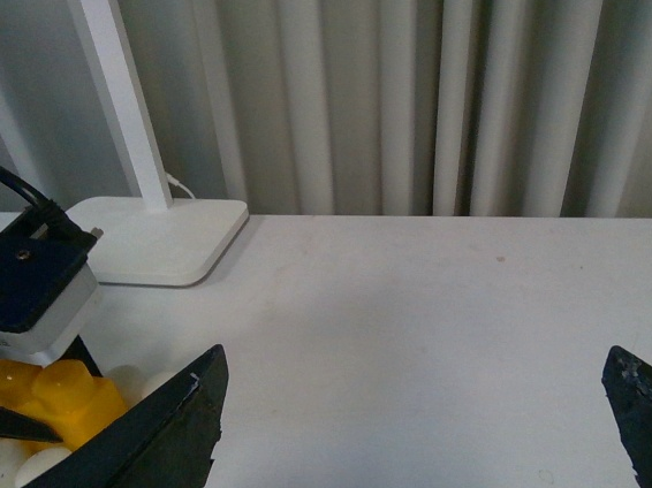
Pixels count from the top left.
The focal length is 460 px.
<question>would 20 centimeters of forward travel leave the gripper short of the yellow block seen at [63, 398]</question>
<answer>nope</answer>
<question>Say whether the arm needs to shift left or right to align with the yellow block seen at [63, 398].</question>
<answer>left</answer>
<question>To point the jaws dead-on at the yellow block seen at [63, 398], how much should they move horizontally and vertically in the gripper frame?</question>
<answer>16.1 centimeters left and 10.7 centimeters down</answer>
